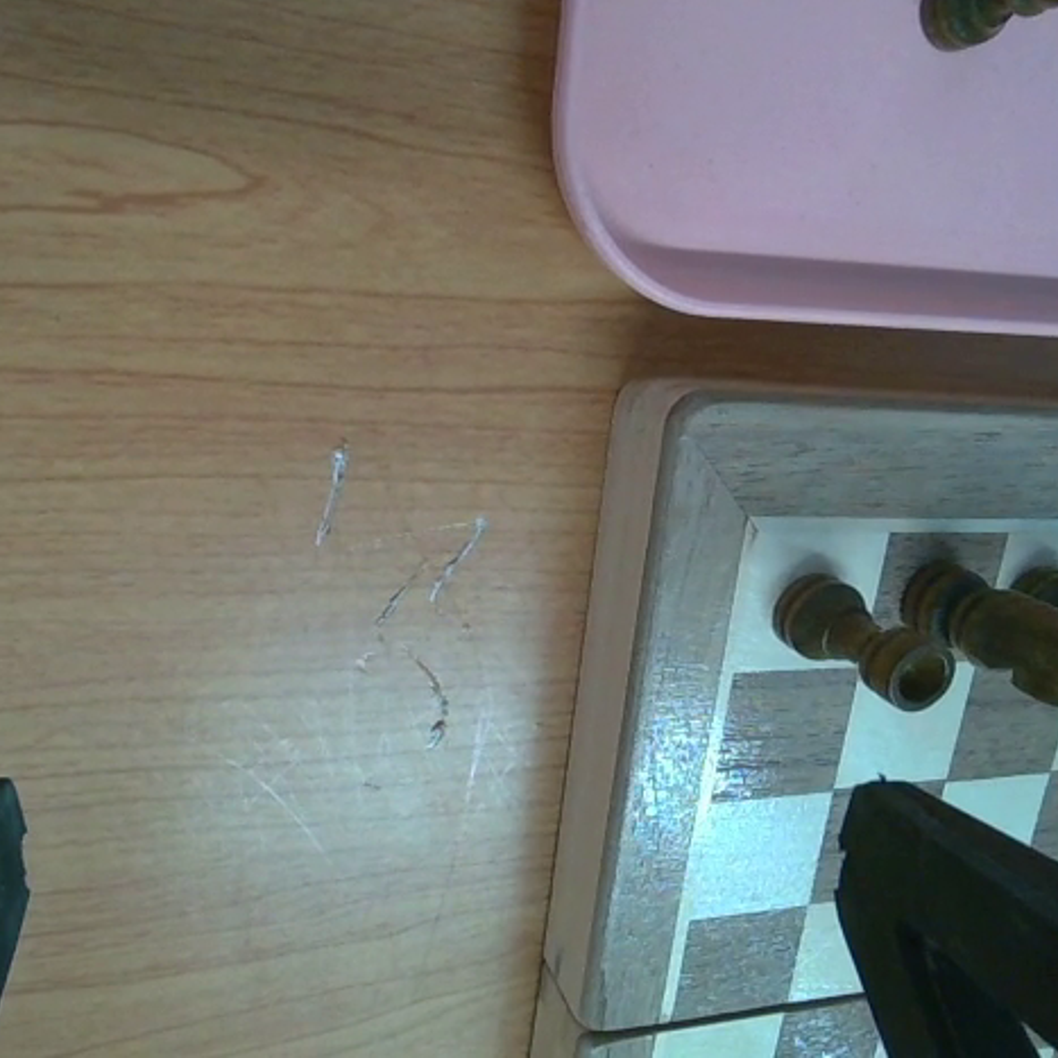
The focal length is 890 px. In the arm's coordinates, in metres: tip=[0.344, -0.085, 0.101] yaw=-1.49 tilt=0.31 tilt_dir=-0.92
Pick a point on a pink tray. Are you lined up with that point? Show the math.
Pink tray: at (775, 152)
Where the gripper would land: (318, 575)
Gap right in the picture ≈ 0.092 m
Gap up in the picture ≈ 0.082 m
Picture right, in the arm's axes = (cos(yaw), sin(yaw)) = (cos(-1.49), sin(-1.49)) = (0.081, -0.997)
Picture up, in the arm's axes = (-sin(yaw), cos(yaw)) = (0.997, 0.081)
Move = gap right × picture right + gap up × picture up = 0.092 × (0.081, -0.997) + 0.082 × (0.997, 0.081) = (0.089, -0.085) m
Target = tip + move = (0.344, -0.085) + (0.089, -0.085) = (0.433, -0.170) m
Length of the move = √(0.089² + (-0.085)²) = 0.123 m
Lined up (within 0.02 m)? 0.123 ≥ 0.02, so no
